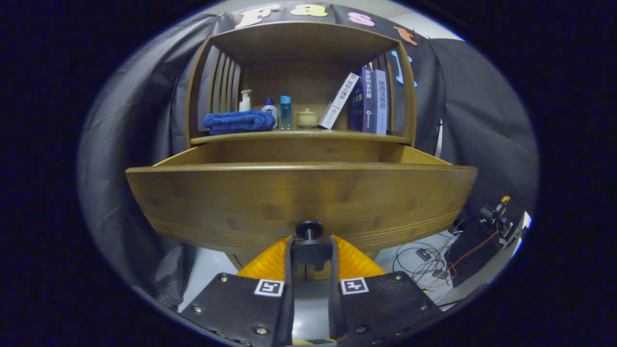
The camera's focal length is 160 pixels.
Is the gap between the camera and point x=257, y=198 smaller than 200 millimetres? True or false?

true

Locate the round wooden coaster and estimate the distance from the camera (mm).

There isn't a round wooden coaster in this view.

Is the wooden cabinet seen at x=301, y=86 more distant from the camera than 310 millimetres? True or false?

true

